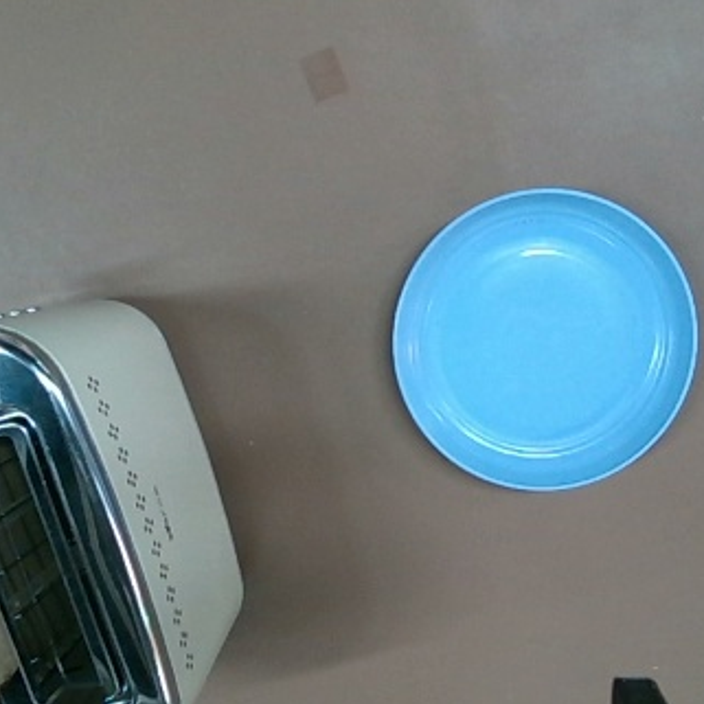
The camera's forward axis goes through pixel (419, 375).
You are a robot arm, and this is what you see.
Prompt: What are the camera-frame x, y, z coordinates of the toaster, in cm? The axes are x right, y up, z forward.
Response: (-18.0, -2.4, 40.3)

